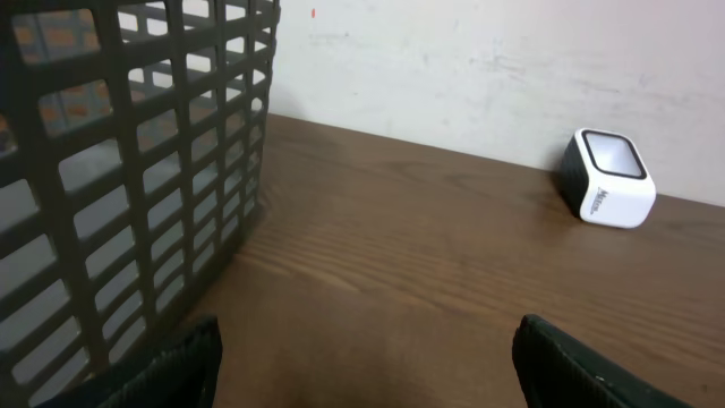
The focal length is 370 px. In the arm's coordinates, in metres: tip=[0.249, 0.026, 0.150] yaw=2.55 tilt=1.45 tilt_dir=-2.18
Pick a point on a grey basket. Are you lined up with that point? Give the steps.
Grey basket: pixel (150, 58)
Going straight down, the gripper lands: below the picture
Error right in the picture ~ -0.093 m
Error up in the picture ~ 0.093 m
Picture right, in the arm's axes = (cos(yaw), sin(yaw)) = (cos(2.55), sin(2.55)) = (-0.830, 0.558)
Picture up, in the arm's axes = (-sin(yaw), cos(yaw)) = (-0.558, -0.830)
Move = error right * picture right + error up * picture up = -0.093 * (-0.830, 0.558) + 0.093 * (-0.558, -0.830) = (0.025, -0.129) m
New position = tip + move = (0.249, 0.026) + (0.025, -0.129) = (0.274, -0.103) m
Distance to move = sqrt(0.025**2 + (-0.129)**2) = 0.131 m
Lined up (within 0.02 m)? 0.131 >= 0.02, so no
